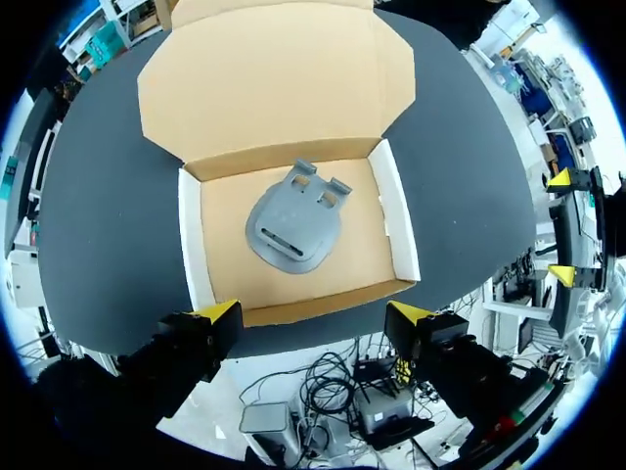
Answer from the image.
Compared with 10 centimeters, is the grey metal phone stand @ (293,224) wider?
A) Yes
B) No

B

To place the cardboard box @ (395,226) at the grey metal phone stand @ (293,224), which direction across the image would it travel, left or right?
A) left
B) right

A

